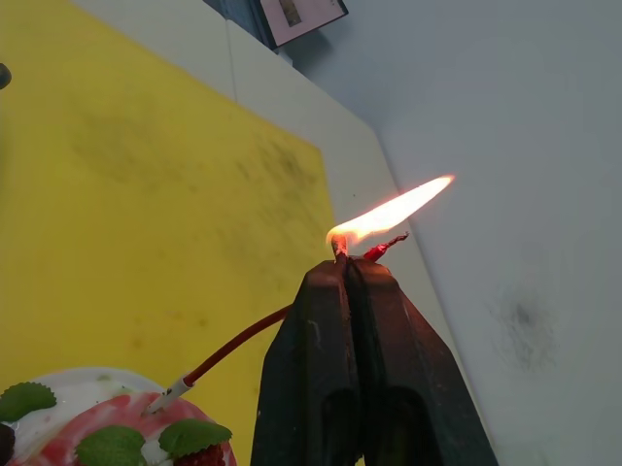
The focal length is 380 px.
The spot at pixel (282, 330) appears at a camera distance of 7.3 cm.
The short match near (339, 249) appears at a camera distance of 10.7 cm.
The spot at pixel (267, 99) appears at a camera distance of 53.4 cm.
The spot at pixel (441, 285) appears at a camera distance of 65.0 cm.
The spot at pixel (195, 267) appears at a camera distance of 28.1 cm.
